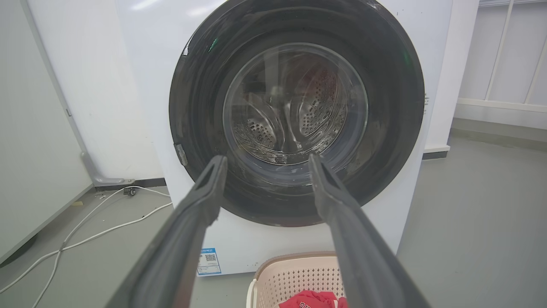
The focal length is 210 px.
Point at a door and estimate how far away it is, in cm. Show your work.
Position in the image: (201, 116)
Endpoints: (169, 113), (422, 113)
Span in pixels = 422 - 169 = 253 px
Real span ≈ 48.6 cm
Distance = focal length * real span / span in pixels = 210 * 48.6 / 253 = 40.3 cm
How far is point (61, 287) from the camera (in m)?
0.653
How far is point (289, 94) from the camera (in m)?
0.458
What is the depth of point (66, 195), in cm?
95.2
